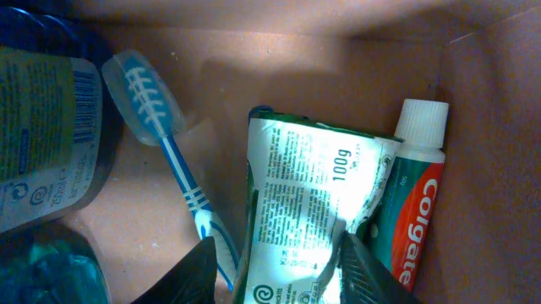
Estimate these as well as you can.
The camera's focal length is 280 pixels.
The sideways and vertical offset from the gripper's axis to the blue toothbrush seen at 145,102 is 4.6 cm left and 4.5 cm up.
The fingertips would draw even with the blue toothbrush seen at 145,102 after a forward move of 2.9 cm.
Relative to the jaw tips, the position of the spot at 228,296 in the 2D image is lower.
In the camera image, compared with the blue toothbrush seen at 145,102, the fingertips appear lower.
